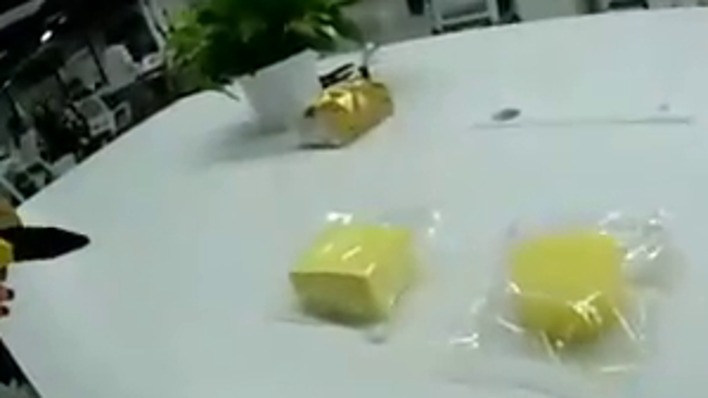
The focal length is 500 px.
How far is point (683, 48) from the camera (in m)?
0.632
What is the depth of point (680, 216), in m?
0.337
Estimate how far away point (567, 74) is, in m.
0.688
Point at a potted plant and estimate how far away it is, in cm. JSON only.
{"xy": [259, 27], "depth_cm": 78.8}
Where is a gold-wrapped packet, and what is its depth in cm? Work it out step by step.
Location: (349, 110)
Opposite edges: (304, 140), (382, 85)
Span in the image = √((382 - 304)² + (140 - 85)²) = 95 px
Actual span ≈ 15.1 cm
Depth = focal length · actual span / span in the image = 500 · 15.1 / 95 = 79.5 cm
